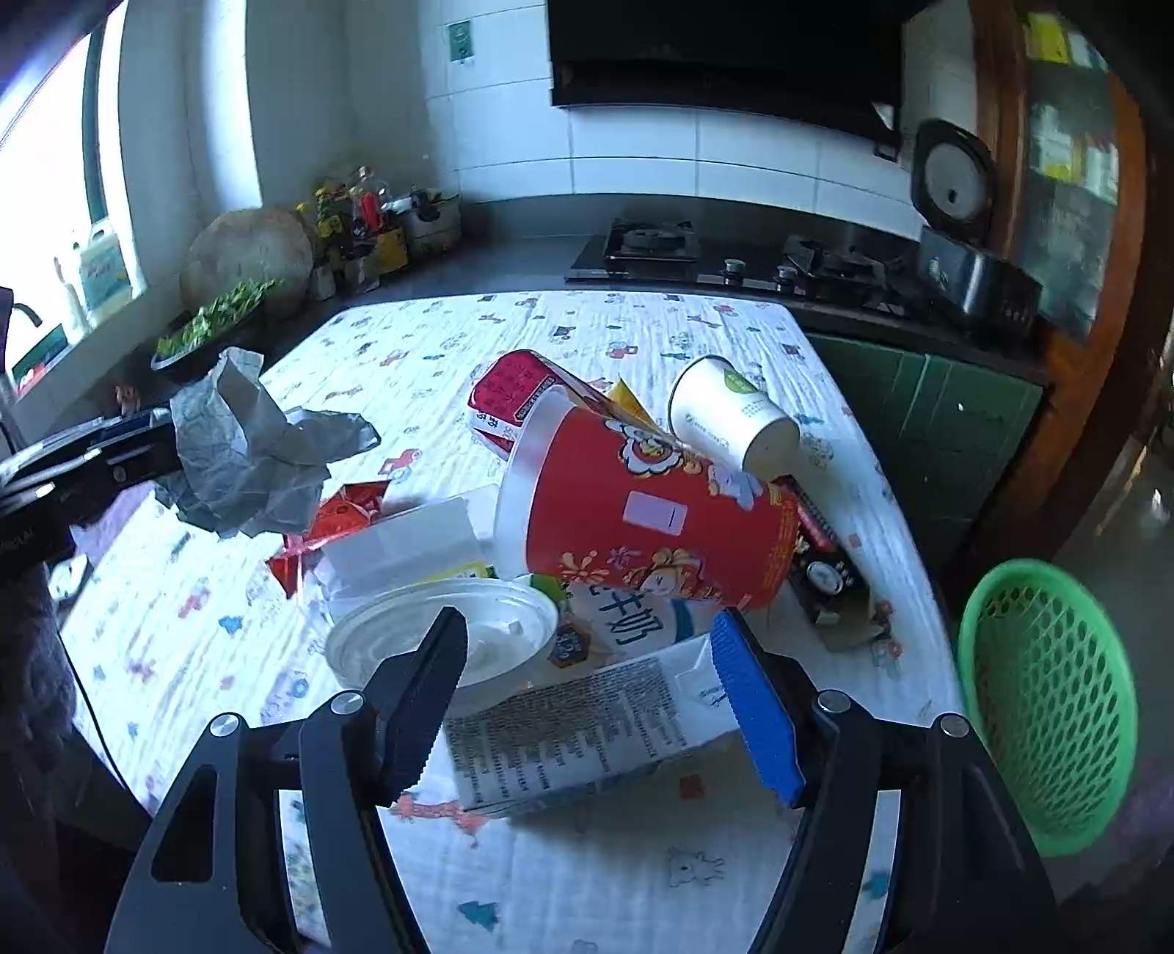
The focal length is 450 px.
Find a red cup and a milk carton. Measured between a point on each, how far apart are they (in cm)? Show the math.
Red cup: pixel (654, 514), depth ~ 16.1 cm
Milk carton: pixel (580, 727), depth ~ 14.0 cm
Offset across the image ~ 7.7 cm
Depth offset = 16.1 - 14.0 = 2.1 cm
Straight-line distance = sqrt(offset across the image**2 + depth offset**2) = sqrt(7.7**2 + 2.1**2) = 8.0 cm
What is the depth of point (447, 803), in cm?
17.2
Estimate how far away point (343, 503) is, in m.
0.243
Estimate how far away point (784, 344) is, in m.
0.500
